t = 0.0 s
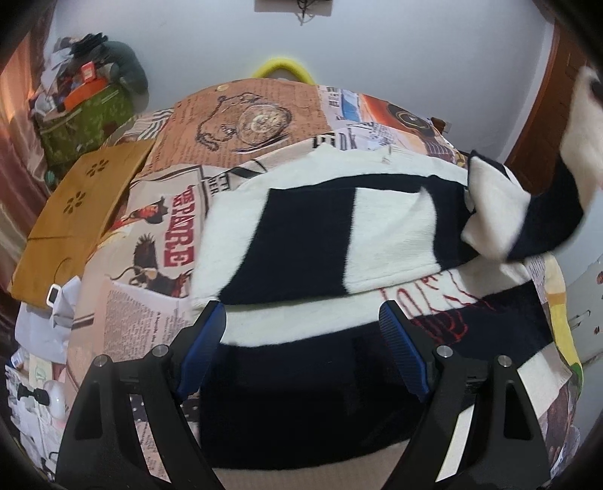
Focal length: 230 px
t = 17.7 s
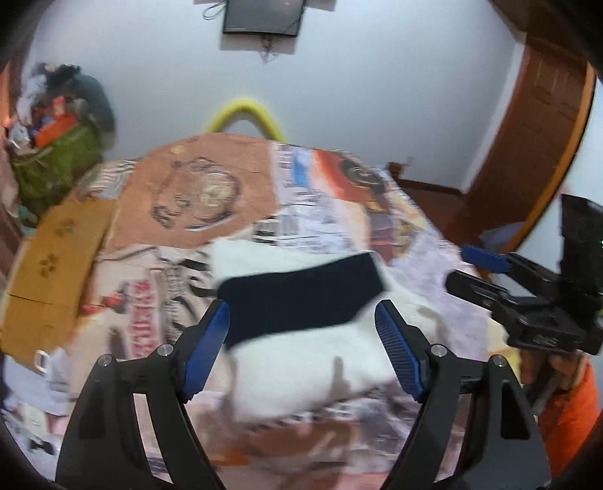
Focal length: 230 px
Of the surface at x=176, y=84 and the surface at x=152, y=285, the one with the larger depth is the surface at x=176, y=84.
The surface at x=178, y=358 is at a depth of 0.070 m.
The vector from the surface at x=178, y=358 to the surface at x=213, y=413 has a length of 0.201 m.
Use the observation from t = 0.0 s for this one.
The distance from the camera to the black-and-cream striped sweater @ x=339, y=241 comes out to 0.223 m.
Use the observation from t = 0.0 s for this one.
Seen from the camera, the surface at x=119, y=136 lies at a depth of 0.576 m.
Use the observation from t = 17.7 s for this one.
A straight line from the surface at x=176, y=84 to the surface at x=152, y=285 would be 1.223 m long.
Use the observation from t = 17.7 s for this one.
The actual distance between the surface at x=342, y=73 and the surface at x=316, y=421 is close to 1.511 m.
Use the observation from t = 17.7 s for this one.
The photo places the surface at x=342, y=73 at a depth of 1.090 m.
